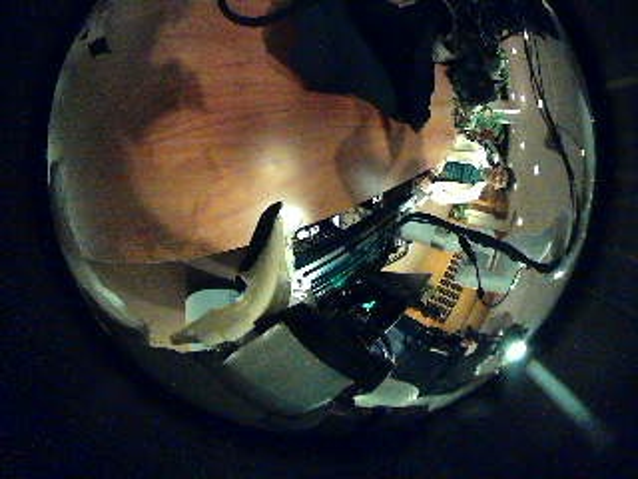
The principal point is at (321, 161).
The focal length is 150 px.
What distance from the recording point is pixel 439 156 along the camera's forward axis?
1.674 feet

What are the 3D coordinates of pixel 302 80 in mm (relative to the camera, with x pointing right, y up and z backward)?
(-22, 91, -156)

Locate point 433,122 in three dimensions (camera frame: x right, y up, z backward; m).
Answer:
(0.383, 0.133, -0.429)

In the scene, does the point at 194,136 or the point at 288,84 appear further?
the point at 288,84

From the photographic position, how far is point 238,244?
0.13 meters

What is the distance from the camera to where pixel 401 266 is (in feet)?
8.32

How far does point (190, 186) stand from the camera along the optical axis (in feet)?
0.34

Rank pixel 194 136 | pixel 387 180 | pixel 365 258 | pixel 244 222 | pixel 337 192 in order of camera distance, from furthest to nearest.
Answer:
pixel 365 258
pixel 387 180
pixel 337 192
pixel 244 222
pixel 194 136

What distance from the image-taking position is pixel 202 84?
0.10 metres

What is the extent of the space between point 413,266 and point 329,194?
468.4cm

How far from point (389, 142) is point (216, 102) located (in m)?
0.27

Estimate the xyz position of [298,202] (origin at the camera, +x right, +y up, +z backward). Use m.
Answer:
(-0.027, -0.048, -0.171)

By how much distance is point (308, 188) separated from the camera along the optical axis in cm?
17.7

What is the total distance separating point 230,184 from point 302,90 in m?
0.12

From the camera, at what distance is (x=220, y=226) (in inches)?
4.83

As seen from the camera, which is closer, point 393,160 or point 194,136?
point 194,136

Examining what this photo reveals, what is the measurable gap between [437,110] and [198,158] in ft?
2.19

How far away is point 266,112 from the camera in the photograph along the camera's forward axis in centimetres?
13.9

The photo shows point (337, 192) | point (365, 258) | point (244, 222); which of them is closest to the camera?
point (244, 222)

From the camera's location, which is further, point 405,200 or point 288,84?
point 405,200

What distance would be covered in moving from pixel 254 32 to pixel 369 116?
19.5cm

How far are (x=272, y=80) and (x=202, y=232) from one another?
16.6 centimetres

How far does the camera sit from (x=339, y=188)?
20.7 cm
